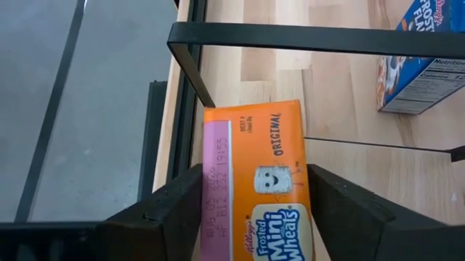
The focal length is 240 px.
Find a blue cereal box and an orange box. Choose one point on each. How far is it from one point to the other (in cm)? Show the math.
Blue cereal box: pixel (418, 80), depth: about 19.1 cm
Orange box: pixel (256, 228), depth: about 8.2 cm
Offset in the image plane: about 16.2 cm
Depth offset = 19.1 - 8.2 = 10.9 cm
Distance = sqrt(offset in the image plane^2 + depth offset^2) = sqrt(16.2^2 + 10.9^2) = 19.5 cm
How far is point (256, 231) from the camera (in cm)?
8.2
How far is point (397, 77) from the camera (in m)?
0.216
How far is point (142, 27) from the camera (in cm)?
144.9
